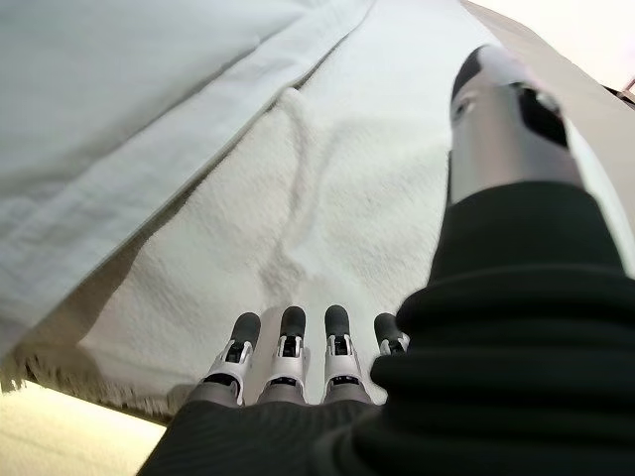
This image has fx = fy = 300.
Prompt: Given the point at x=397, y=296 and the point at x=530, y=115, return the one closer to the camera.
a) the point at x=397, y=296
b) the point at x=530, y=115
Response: b

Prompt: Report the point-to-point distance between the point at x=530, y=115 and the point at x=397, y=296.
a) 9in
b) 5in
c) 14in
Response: a

